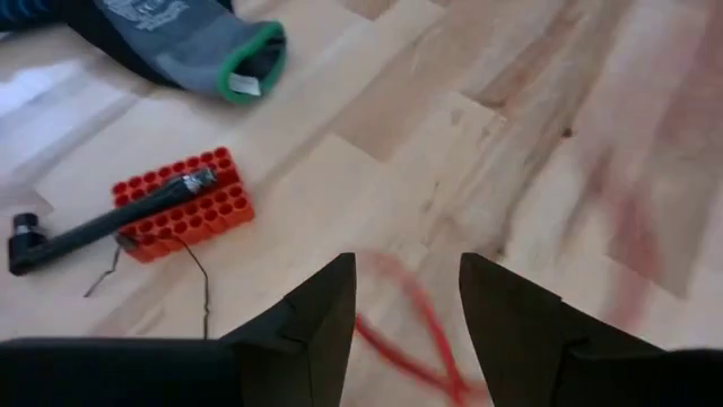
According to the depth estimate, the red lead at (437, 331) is 7.1in from the camera.
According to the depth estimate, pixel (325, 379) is 2.7in from the camera.
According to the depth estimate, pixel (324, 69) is 10.5in from the camera.
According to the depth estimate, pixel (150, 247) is 7.2in from the camera.
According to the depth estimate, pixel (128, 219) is 7.3in from the camera.
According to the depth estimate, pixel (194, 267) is 7.5in from the camera.
